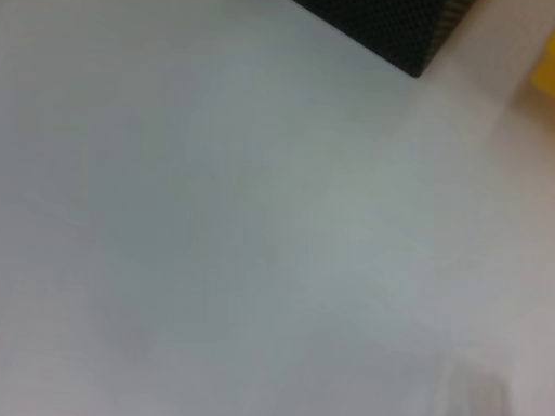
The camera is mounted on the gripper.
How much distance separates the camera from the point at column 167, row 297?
0.199 m
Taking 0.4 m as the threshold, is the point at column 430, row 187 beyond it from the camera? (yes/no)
no
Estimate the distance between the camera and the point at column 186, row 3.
0.217 m
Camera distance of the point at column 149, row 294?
0.200 m
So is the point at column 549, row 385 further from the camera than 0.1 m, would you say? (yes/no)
yes
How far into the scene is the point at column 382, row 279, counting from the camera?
0.195 m
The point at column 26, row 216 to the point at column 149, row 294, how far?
0.046 m
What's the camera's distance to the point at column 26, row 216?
0.208 m
